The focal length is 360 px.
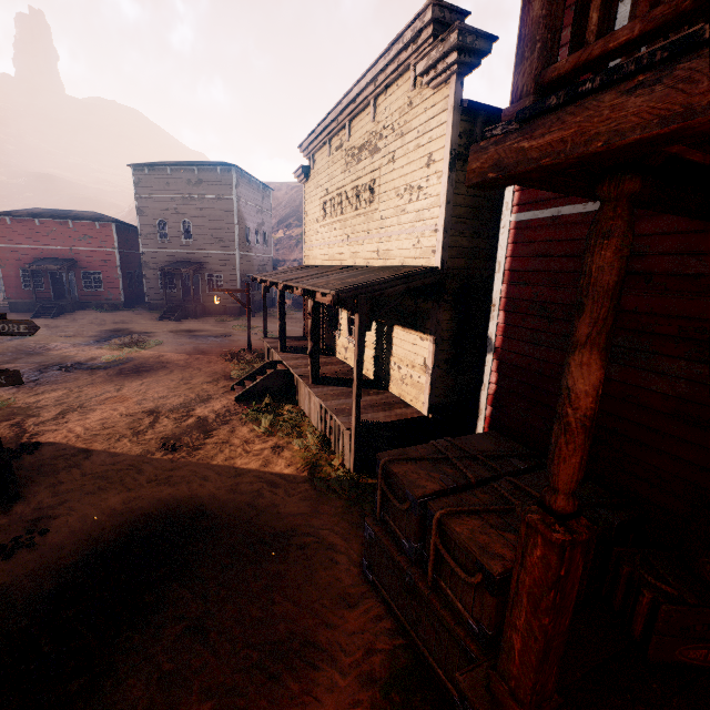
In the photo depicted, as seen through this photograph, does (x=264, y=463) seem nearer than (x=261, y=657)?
No

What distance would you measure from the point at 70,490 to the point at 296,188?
75962mm

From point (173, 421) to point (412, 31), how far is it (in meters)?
10.5

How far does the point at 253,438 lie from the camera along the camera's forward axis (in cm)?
877

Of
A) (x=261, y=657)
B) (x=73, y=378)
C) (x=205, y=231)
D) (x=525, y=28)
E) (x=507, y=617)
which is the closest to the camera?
(x=525, y=28)

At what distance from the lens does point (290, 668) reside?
12.4 feet

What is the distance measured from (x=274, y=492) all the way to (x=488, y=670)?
474cm

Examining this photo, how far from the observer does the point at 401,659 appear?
12.8 ft

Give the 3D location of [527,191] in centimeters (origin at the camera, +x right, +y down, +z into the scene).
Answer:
(261, -248, 538)

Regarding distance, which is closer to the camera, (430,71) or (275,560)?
(275,560)

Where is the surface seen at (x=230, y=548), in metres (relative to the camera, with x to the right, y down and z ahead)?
(-1.88, 2.92, 5.36)

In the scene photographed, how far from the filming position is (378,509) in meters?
4.67

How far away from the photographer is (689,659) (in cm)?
295

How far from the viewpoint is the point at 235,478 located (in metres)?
7.09

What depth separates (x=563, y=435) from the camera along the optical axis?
6.98ft

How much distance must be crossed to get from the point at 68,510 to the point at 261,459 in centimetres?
335

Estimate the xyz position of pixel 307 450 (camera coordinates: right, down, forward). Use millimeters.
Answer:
(-1102, 2243, 8297)

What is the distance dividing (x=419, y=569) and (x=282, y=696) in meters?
1.82

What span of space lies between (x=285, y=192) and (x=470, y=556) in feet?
258

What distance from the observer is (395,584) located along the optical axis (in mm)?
4309

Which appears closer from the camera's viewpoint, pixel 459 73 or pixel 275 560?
pixel 275 560

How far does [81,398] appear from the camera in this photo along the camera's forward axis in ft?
36.0

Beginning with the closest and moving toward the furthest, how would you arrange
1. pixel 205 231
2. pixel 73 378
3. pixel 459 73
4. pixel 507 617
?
pixel 507 617
pixel 459 73
pixel 73 378
pixel 205 231
